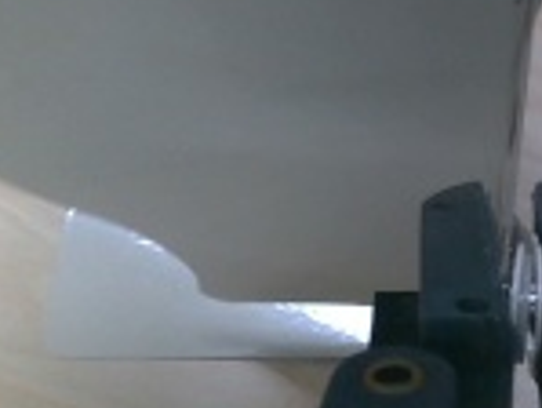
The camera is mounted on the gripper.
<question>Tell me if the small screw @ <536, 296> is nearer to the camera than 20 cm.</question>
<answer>yes</answer>
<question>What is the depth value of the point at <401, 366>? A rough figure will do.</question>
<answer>7 cm</answer>
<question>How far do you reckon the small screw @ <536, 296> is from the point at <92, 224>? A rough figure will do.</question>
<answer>20 cm</answer>
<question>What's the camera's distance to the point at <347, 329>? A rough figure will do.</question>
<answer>23 cm</answer>
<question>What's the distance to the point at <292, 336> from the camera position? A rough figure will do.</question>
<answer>24 cm</answer>
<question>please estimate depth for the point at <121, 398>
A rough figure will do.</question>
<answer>24 cm</answer>
